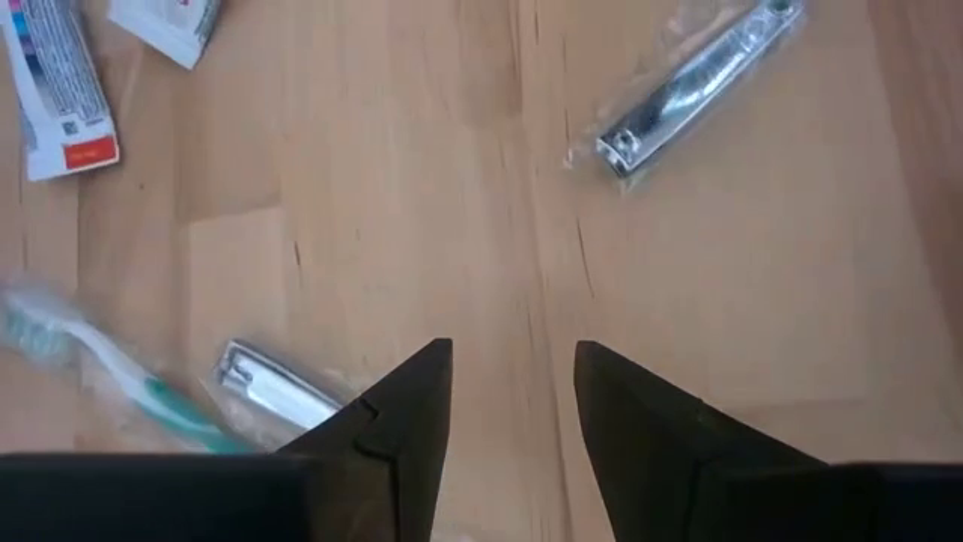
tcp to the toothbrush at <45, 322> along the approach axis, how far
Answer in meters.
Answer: 0.066 meters
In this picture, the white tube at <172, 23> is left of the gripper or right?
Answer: left
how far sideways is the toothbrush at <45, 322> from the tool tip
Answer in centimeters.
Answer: 17.2 centimeters to the left
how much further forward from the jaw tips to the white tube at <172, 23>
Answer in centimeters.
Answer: 11.7 centimeters
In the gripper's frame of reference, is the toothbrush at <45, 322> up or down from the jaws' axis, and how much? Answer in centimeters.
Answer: 2.4 centimeters down
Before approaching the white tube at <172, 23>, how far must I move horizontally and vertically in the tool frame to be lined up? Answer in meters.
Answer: 0.131 meters to the left / 0.082 meters up
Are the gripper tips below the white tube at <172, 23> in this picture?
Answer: yes
